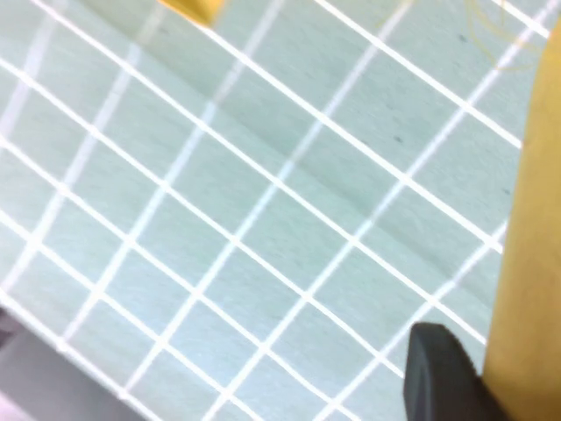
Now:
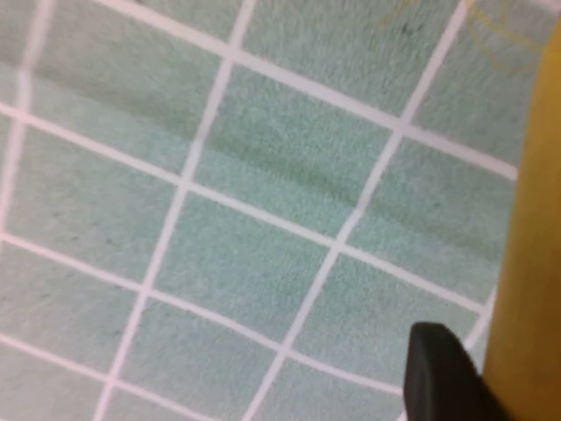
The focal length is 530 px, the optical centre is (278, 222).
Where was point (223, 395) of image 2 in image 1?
[332, 378]
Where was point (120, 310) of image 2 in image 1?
[288, 304]
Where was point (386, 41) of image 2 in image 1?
[492, 195]
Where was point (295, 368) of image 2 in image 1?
[384, 373]
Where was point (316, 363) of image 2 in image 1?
[398, 373]
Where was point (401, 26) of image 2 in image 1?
[502, 190]
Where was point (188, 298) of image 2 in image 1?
[332, 309]
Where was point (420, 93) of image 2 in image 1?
[505, 227]
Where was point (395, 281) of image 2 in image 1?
[463, 333]
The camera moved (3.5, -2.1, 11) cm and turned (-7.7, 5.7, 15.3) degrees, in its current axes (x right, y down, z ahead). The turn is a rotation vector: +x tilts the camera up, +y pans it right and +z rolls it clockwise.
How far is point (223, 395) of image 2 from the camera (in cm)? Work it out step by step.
In image 1: (332, 378)
Lens distortion: small
With the camera's turn undone = (332, 378) rotated by (7.7, -5.7, -15.3) degrees = (307, 291)
Disparity in y = 291 - 395 = -104 px
Pixels from centre = 291 - 222 = 69 px
Depth = (focal length * move down - pixels from centre * move ahead) / disparity = (530 * (-2.1) - 69 * 11) / (-104) = (-1113 - 759) / (-104) = -1872 / (-104) = 18.0 cm
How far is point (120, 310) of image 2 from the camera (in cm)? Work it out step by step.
In image 1: (288, 304)
Lens distortion: small
With the camera's turn undone = (288, 304) rotated by (7.7, -5.7, -15.3) degrees = (248, 234)
Disparity in x = 248 - 120 = 128 px
Pixels from centre = 248 - 278 = -30 px
Depth = (focal length * move right - pixels from centre * move ahead) / disparity = (530 * 3.5 - (-30) * 11) / 128 = (1855 - (-330)) / 128 = 2185 / 128 = 17.1 cm
